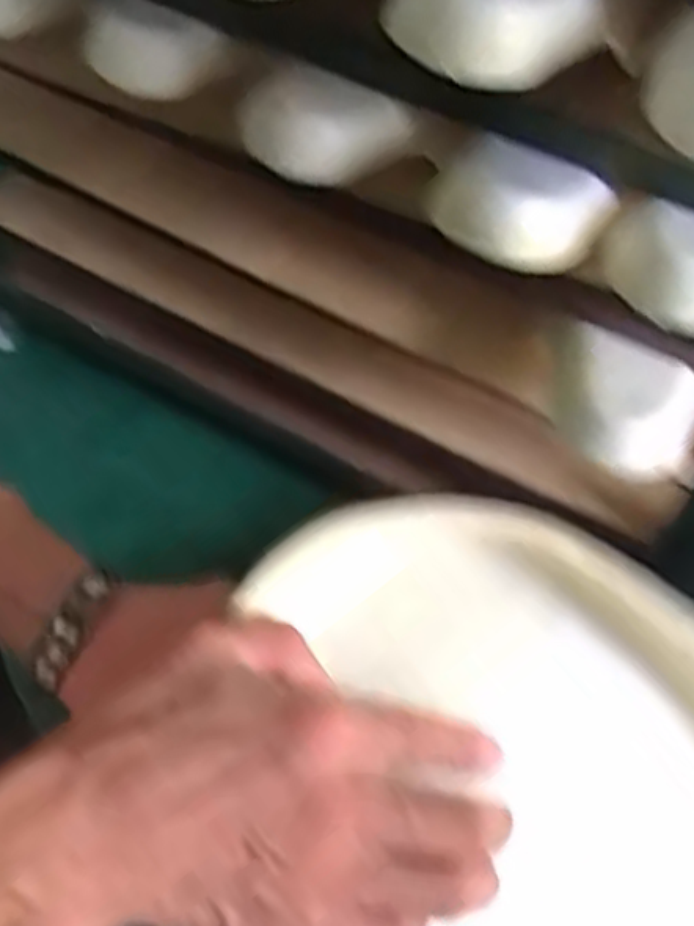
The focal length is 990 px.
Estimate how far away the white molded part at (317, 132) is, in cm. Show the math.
Edge pixels: (245, 92), (400, 157)
Physical span ≈ 15.9 cm
Apparent span = √((400 − 245)² + (157 − 92)²) = 168 px
Depth = focal length × physical span ÷ apparent span = 990 × 15.9 ÷ 168 = 93.7 cm
